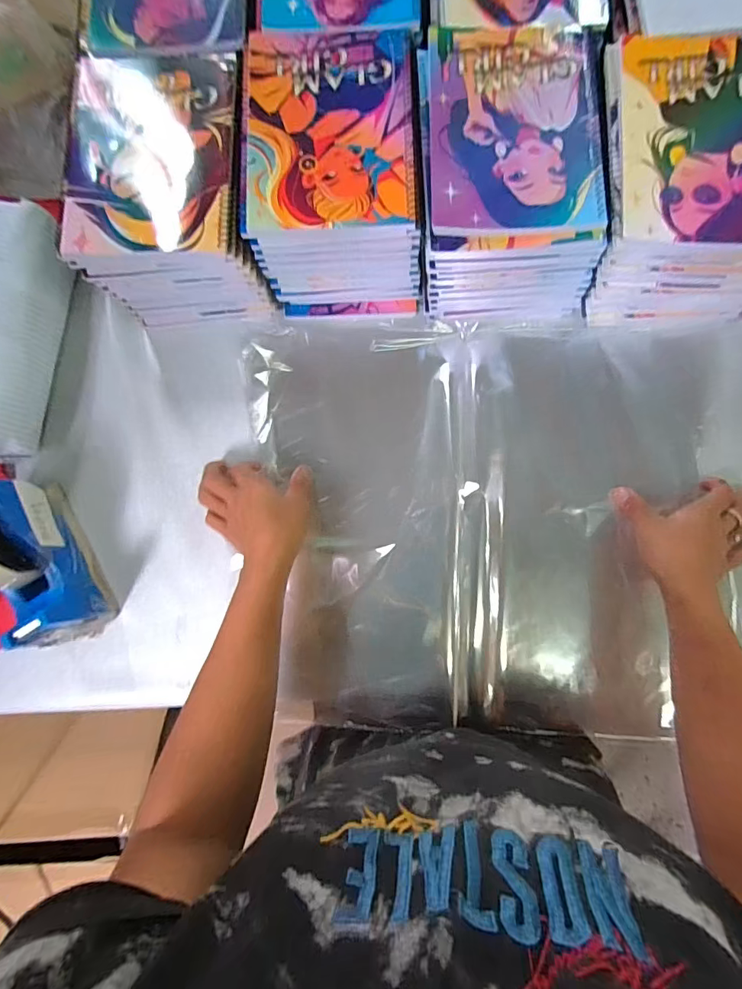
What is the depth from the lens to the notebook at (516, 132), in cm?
38.8
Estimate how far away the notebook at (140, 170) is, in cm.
40.7
